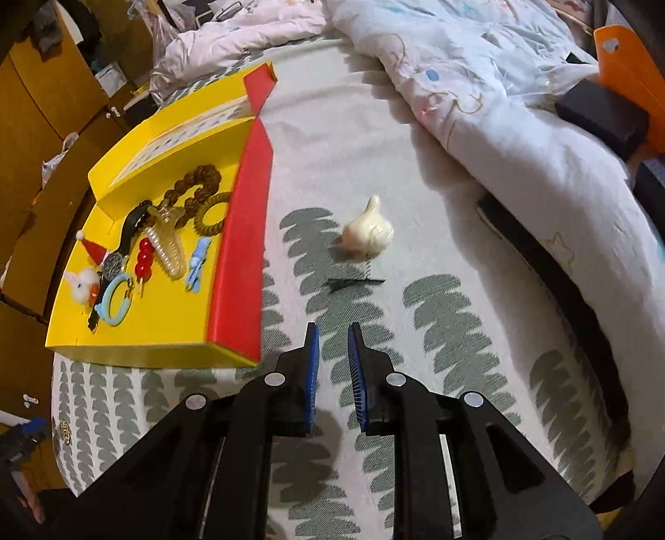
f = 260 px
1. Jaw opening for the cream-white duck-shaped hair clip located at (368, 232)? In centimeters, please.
I'd say 3.0 centimeters.
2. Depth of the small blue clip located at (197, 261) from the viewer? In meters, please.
I'd estimate 0.208 meters.
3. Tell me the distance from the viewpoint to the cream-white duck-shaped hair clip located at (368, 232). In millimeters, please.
I'd say 171 millimeters.
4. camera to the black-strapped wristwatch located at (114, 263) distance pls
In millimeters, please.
The camera is 245 millimeters from the black-strapped wristwatch located at (114, 263).
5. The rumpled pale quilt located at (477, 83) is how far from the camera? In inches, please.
About 8.4 inches.
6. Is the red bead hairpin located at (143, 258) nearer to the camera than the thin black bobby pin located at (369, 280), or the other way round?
The thin black bobby pin sits closer.
